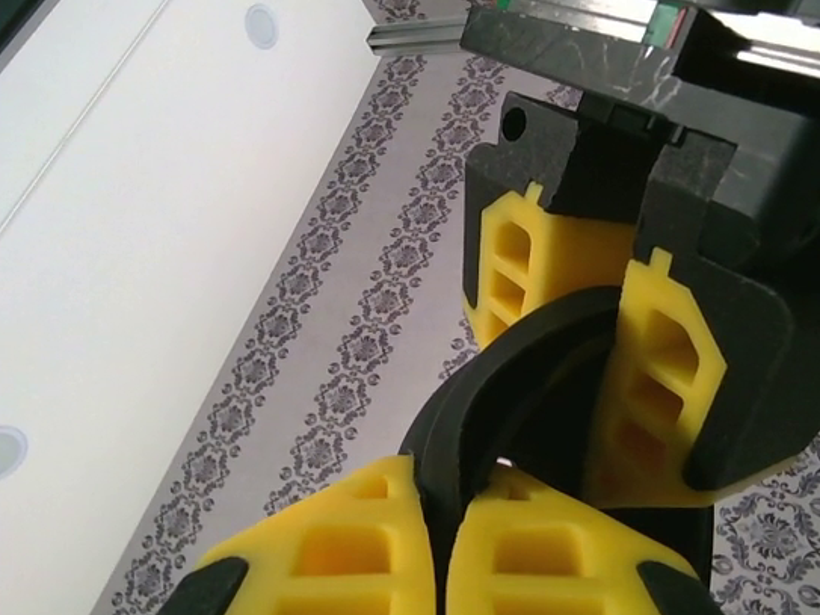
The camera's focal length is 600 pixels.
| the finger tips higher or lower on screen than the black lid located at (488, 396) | lower |
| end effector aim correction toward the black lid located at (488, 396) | 7 millimetres to the right, 16 millimetres up |
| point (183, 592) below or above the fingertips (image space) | below |
